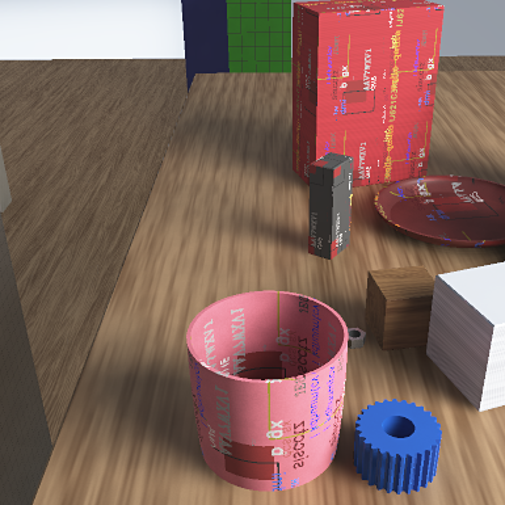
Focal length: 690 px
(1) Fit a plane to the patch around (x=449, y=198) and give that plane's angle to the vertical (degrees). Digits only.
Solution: 89
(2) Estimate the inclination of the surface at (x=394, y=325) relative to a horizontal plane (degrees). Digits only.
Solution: 90
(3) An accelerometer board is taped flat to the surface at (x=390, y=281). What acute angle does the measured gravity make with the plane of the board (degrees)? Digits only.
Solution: 90
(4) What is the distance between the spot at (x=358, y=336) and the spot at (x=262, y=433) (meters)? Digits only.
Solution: 0.14
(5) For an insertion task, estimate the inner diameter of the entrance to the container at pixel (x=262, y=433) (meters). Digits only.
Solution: 0.07
